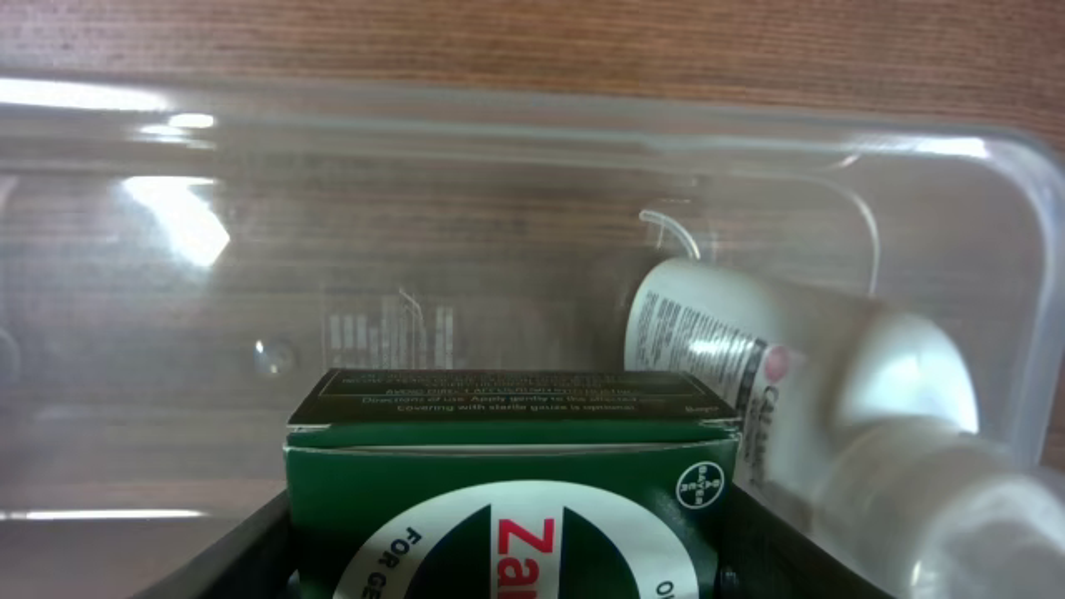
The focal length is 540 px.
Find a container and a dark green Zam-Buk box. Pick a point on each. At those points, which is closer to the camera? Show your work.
Container: pixel (260, 227), depth ≈ 16.8 cm
Dark green Zam-Buk box: pixel (501, 485), depth ≈ 7.2 cm
Comparison: 7.2 < 16.8
Closer: dark green Zam-Buk box
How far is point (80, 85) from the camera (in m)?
0.16
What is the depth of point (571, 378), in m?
0.09
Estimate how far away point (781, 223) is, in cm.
18.1
